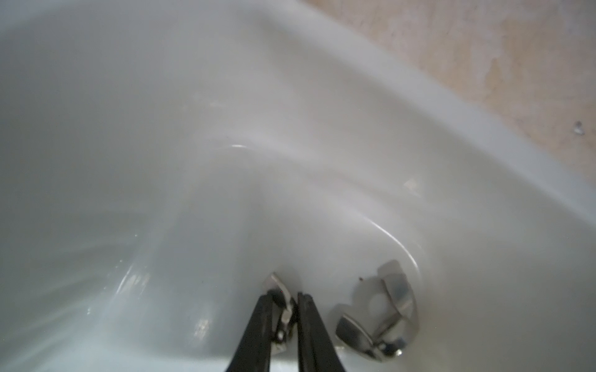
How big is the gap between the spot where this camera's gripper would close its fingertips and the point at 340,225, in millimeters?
40

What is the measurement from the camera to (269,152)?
0.096 meters

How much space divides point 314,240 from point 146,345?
0.291 ft

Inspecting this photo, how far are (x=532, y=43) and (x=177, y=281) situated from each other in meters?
0.195

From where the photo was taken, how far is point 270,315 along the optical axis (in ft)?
0.266

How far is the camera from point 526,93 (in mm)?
98

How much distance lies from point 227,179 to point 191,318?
6.2cm

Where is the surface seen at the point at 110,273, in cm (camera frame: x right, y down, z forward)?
(-8.3, 3.8, 9.5)

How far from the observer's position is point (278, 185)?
95 mm

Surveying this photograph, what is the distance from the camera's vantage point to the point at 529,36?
0.098 metres

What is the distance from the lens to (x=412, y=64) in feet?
0.321

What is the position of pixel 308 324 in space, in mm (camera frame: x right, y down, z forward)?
(6, 46, 74)

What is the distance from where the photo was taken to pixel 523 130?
0.321ft

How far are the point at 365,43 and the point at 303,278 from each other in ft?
0.349

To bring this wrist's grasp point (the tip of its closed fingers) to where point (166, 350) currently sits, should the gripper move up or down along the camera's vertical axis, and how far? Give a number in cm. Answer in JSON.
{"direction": "down", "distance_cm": 2.0}

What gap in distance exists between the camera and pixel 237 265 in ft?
0.312

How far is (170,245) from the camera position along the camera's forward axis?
9.5cm

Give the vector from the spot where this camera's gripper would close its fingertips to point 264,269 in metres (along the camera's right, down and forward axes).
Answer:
(-0.012, -0.015, 0.000)

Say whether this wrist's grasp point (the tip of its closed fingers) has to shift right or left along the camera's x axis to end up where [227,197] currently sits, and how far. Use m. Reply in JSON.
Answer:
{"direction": "left", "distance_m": 0.029}

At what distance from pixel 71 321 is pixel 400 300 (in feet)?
0.488

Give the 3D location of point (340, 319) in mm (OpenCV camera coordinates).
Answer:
(22, 56, 93)

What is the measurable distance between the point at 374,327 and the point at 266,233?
0.064 meters
